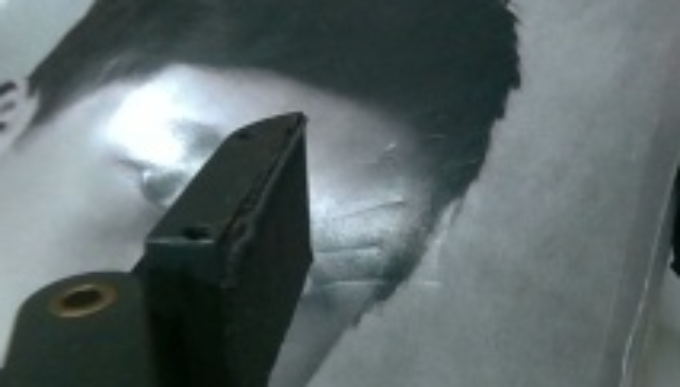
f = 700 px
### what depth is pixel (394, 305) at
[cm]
12.8 centimetres.

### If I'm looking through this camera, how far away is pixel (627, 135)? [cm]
11.8 centimetres.

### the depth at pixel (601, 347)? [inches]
4.5 inches.

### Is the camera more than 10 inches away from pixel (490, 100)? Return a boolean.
False

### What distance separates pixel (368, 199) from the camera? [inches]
5.4 inches.

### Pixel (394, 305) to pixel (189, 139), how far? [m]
0.055 metres.

